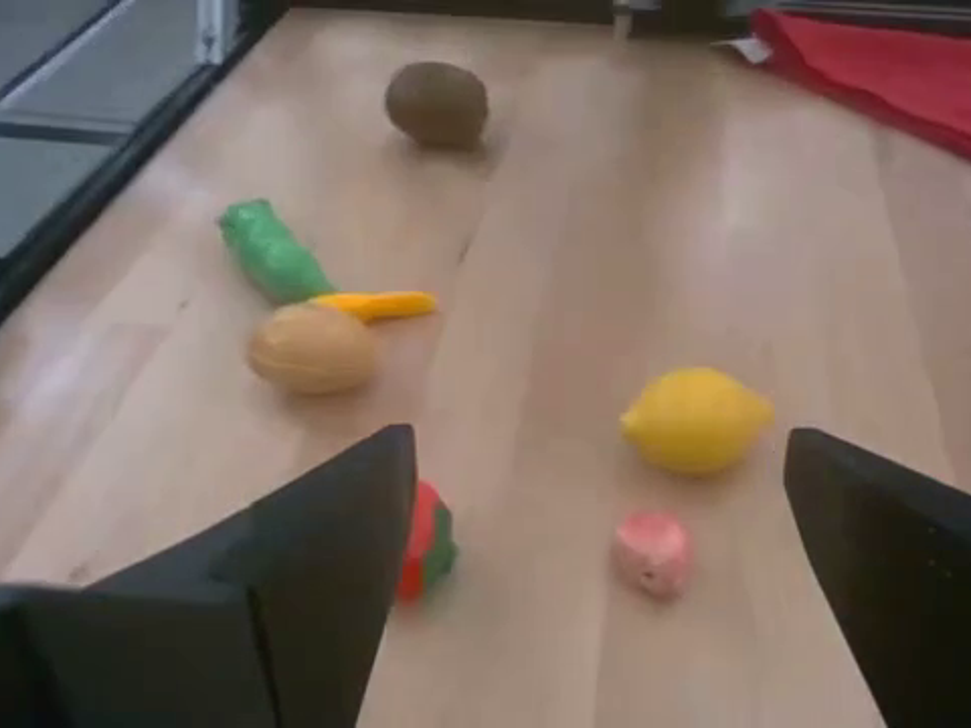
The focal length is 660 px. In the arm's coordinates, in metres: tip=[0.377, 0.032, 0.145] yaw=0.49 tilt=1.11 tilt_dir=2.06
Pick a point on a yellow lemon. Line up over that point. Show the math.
Yellow lemon: at (696, 421)
Going straight down, the gripper lands at: (565, 722)
Offset right in the image ≈ 0.054 m
Offset up in the image ≈ 0.095 m
Image right, in the arm's axes = (cos(yaw), sin(yaw)) = (cos(0.49), sin(0.49)) = (0.882, 0.471)
Image up, in the arm's axes = (-sin(yaw), cos(yaw)) = (-0.471, 0.882)
Move = offset right · image right + offset up · image up = 0.054 · (0.882, 0.471) + 0.095 · (-0.471, 0.882) = (0.003, 0.109) m
Target = tip + move = (0.377, 0.032) + (0.003, 0.109) = (0.380, 0.141) m
Length of the move = √(0.003² + 0.109²) = 0.109 m
Lined up to begin with (within 0.02 m)? 0.109 ≥ 0.02, so no
